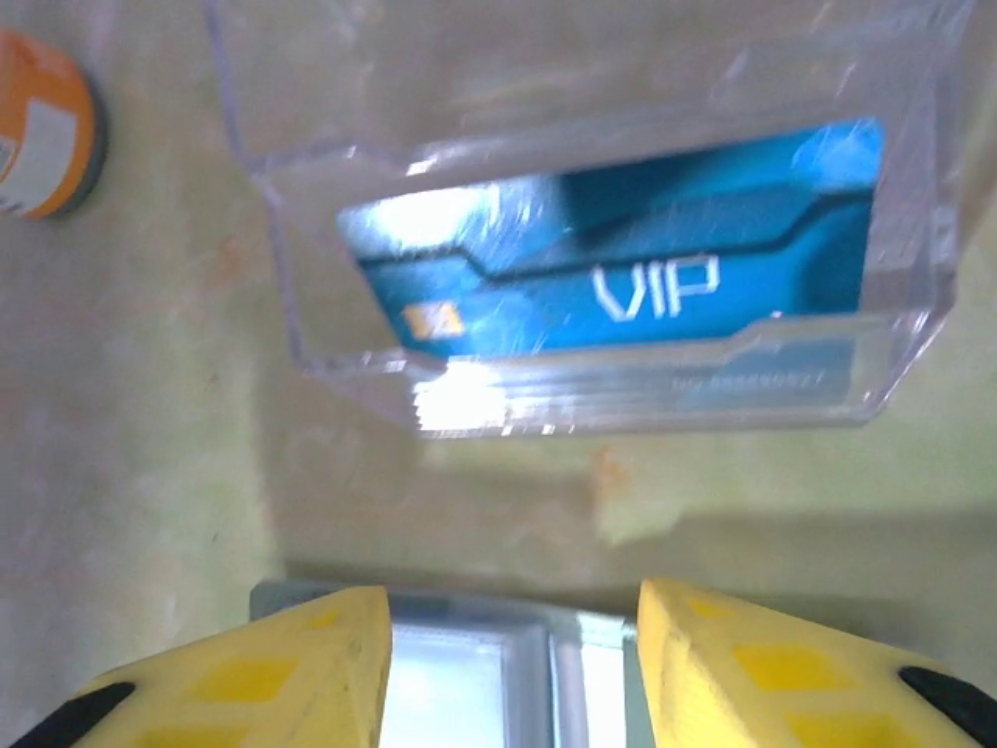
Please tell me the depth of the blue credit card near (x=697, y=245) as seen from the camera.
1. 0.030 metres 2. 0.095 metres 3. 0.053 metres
2. 0.095 metres

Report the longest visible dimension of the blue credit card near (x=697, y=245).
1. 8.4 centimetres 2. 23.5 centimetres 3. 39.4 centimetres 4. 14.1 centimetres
1. 8.4 centimetres

